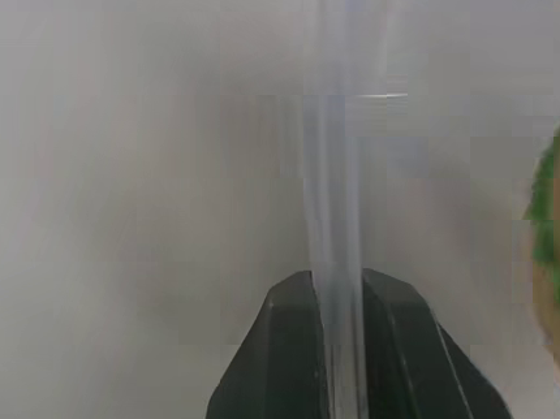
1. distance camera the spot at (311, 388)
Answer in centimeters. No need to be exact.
Close to 6 centimetres.
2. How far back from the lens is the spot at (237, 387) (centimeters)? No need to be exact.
Maybe 6 centimetres.
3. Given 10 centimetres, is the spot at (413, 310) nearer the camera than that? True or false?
True.
